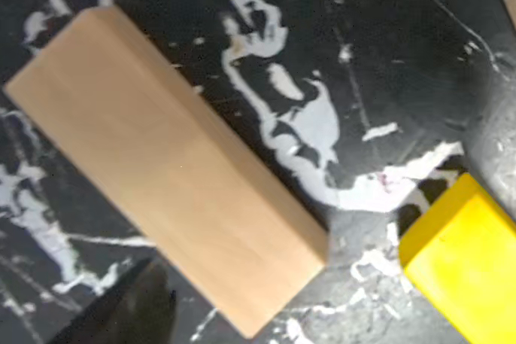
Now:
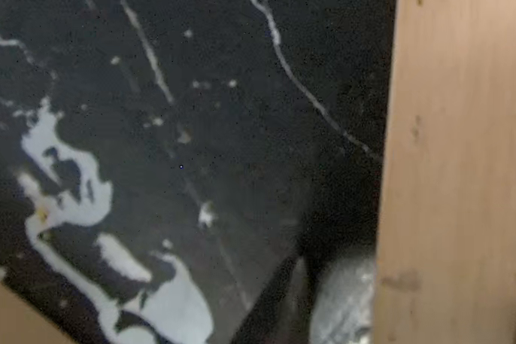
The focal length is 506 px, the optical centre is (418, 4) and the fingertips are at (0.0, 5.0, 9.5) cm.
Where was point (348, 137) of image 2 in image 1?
[441, 6]
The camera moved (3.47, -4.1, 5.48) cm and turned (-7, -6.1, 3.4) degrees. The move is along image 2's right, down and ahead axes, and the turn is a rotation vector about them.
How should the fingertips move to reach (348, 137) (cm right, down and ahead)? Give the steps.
Same point in image 1: (441, 6)
Lens distortion: small
Corrected for the turn = (441, 6) rotated by (7, 6.1, -3.4) degrees = (494, -59)
Disparity in y = -59 - 137 = -196 px
Pixels from centre = -59 - 4 = -63 px
Depth = (focal length * move down - pixels from centre * move ahead) / disparity = (506 * (-4.1) - (-63) * 5.48) / (-196) = (-2074.6 - (-345.24)) / (-196) = -1729.36 / (-196) = 8.8 cm
Right of the camera = (x - centre x) * depth / focal length = (348 - 418) * 8.8 / 506 = -1.2 cm
Down from the camera = (y - centre y) * depth / focal length = (137 - 4) * 8.8 / 506 = 2.3 cm
Offset = (right, down, depth) - fingertips = (-1.2, 2.3, 8.8) - (0.0, 5.0, 9.5) = (-1.2, -2.7, -0.7) cm
Is that point where the fingertips would close? no
